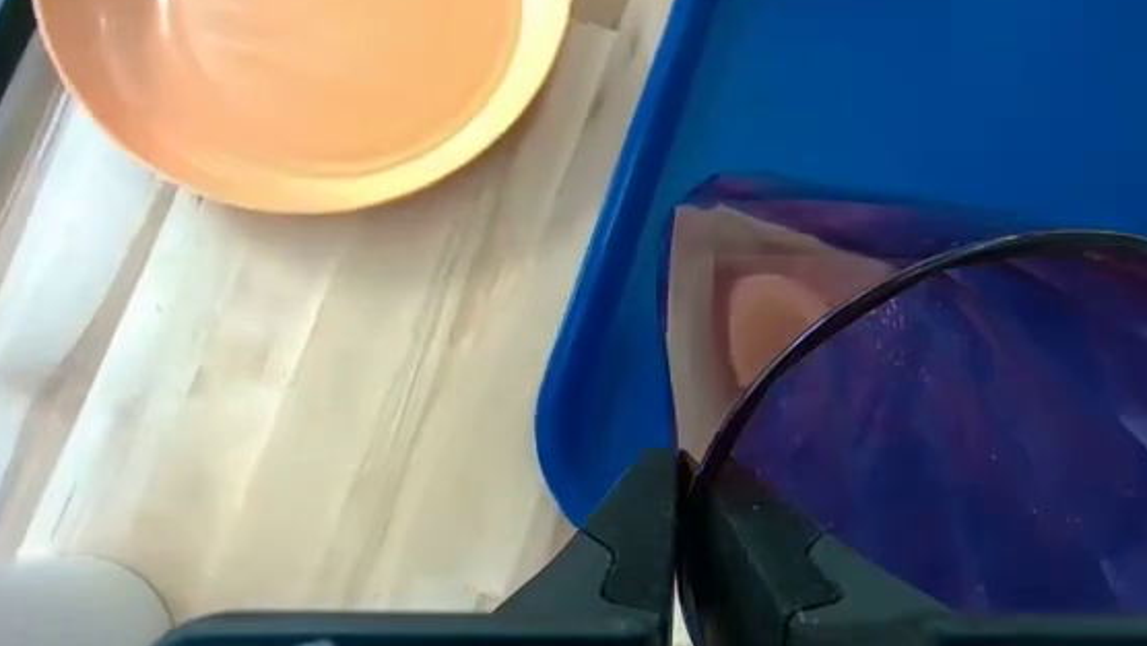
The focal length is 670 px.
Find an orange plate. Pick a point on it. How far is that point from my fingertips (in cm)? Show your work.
Where the fingertips would meet: at (687, 479), depth ≈ 11.0 cm
Orange plate: at (306, 98), depth ≈ 34.4 cm
Forward = object depth − fingertip depth = 34.4 − 11.0 = 23.4 cm
Right of the fingertips ≈ -17.6 cm
Down from the fingertips ≈ -15.6 cm
Total distance = √(forward² + right² + down²) = √(23.4² + (-17.6)² + (-15.6)²) = 33.2 cm
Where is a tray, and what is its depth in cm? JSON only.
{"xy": [1063, 106], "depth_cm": 37.7}
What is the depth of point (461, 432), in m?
0.335
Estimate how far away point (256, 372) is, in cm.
32.9
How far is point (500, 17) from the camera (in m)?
0.356
